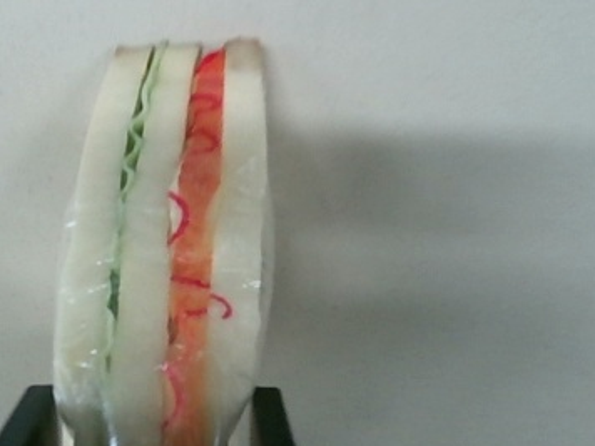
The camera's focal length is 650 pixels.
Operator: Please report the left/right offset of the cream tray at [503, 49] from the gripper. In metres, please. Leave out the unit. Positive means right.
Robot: +0.105
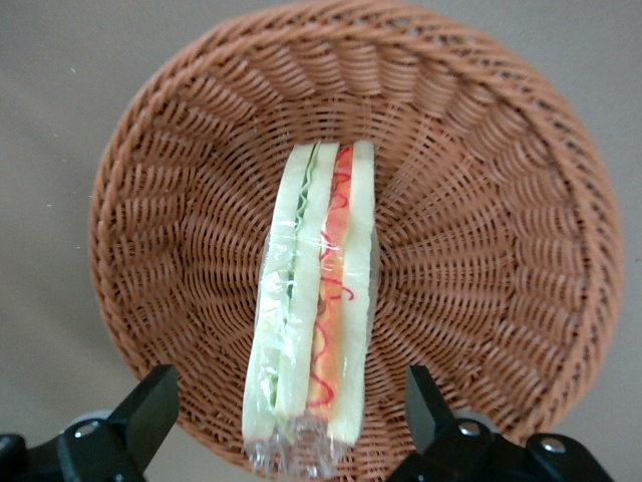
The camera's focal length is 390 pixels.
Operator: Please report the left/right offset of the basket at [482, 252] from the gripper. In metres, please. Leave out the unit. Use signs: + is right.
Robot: +0.110
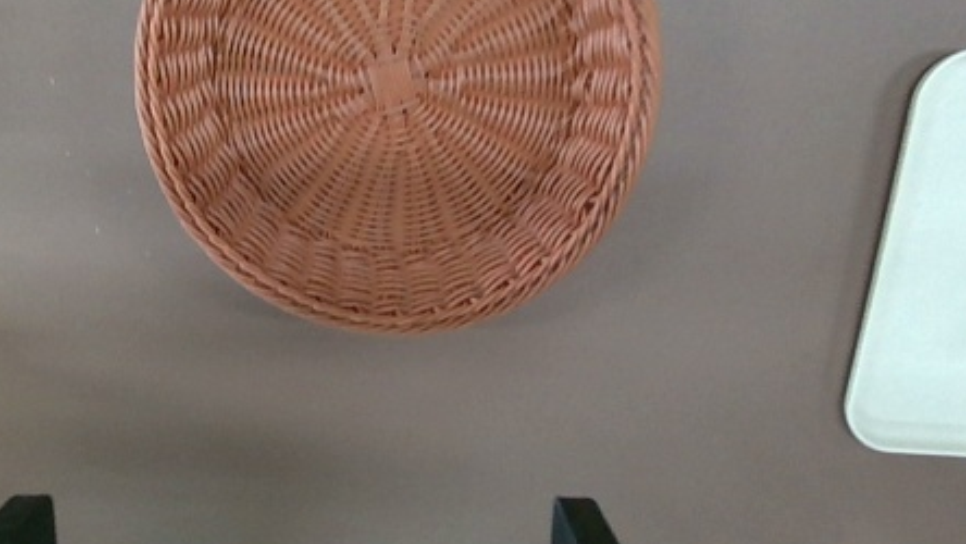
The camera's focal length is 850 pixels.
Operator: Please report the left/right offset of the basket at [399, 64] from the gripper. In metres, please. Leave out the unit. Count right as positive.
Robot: +0.030
